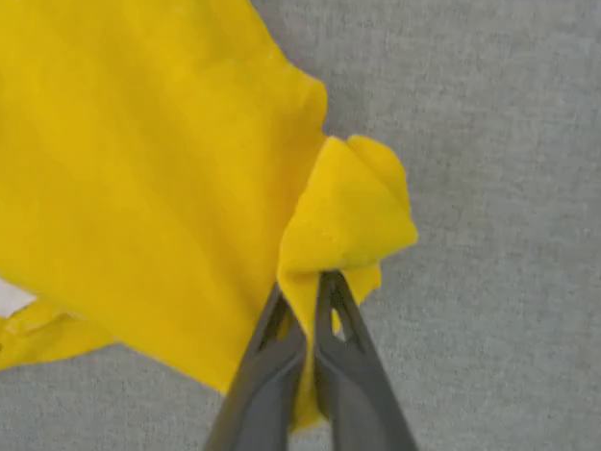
[INFO] camera range to pixel (x=589, y=363): 15.5 centimeters
[INFO] pixel (x=422, y=32) distance from lens: 14.2 centimeters
[INFO] pixel (x=162, y=18) vs pixel (x=454, y=434) farther: pixel (x=454, y=434)
[INFO] pixel (x=513, y=279) camera distance: 15.1 centimeters
[INFO] line length pixel (x=589, y=363) to pixel (x=549, y=290): 3.0 centimeters
[INFO] range to pixel (x=549, y=290): 15.1 centimeters
[INFO] depth of pixel (x=254, y=240): 13.6 centimeters
